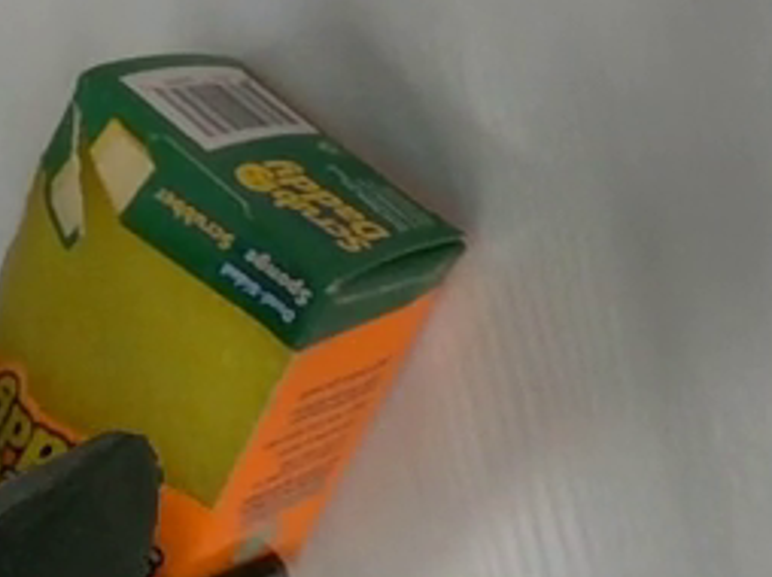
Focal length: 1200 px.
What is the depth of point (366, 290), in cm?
22.3
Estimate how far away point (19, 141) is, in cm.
30.8
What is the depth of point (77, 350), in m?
0.23
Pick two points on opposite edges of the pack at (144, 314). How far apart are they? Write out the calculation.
Actual size ≈ 8.2 cm
Endpoints: (12, 242), (361, 433)
Apparent size = √((361 − 12)² + (433 − 242)²) = 398 px
